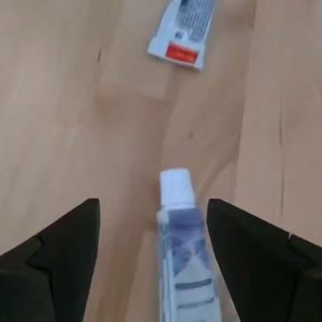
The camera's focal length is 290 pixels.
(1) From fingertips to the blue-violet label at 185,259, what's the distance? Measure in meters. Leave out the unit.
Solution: 0.037
